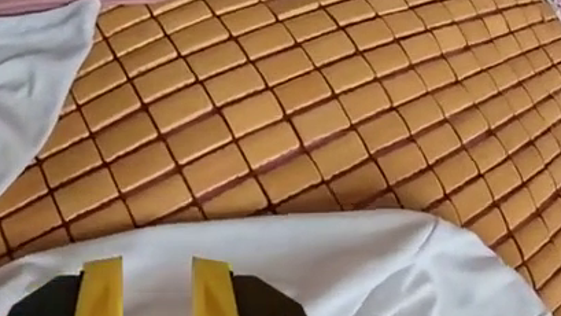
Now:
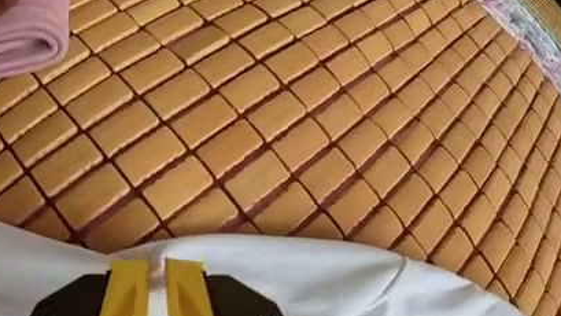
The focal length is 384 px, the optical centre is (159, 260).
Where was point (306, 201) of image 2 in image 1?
[360, 149]
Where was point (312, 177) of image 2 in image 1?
[369, 130]
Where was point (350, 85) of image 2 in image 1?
[419, 64]
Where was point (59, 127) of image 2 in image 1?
[162, 50]
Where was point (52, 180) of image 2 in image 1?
[149, 90]
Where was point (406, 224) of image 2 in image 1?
[447, 191]
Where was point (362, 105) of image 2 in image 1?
[427, 82]
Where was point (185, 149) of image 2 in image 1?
[264, 85]
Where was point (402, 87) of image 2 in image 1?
[468, 77]
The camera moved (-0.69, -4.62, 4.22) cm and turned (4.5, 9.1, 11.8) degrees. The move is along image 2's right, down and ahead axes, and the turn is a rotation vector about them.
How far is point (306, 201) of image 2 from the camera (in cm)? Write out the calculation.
Match in image 1: (360, 149)
Lens distortion: too large to triangulate
Estimated depth ≈ 23.2 cm
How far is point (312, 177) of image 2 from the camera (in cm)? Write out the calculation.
Match in image 1: (369, 130)
Lens distortion: too large to triangulate
Estimated depth ≈ 23.6 cm
